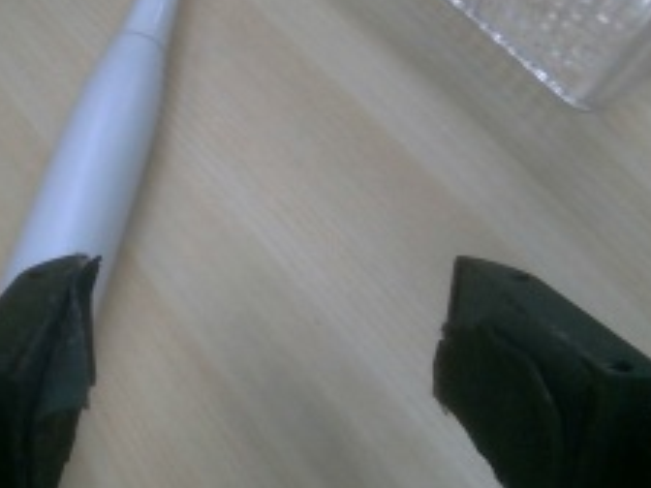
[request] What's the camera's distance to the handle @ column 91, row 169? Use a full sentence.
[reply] Measured from the camera, the handle @ column 91, row 169 is 0.153 meters away.
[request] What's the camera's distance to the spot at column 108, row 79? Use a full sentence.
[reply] Measured from the camera, the spot at column 108, row 79 is 0.165 meters away.
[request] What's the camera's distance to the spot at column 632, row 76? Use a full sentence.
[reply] Measured from the camera, the spot at column 632, row 76 is 0.191 meters away.
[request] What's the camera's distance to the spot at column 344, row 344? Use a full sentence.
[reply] Measured from the camera, the spot at column 344, row 344 is 0.165 meters away.
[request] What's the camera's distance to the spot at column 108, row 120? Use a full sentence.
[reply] Measured from the camera, the spot at column 108, row 120 is 0.159 meters away.
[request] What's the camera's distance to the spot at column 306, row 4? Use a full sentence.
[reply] Measured from the camera, the spot at column 306, row 4 is 0.208 meters away.
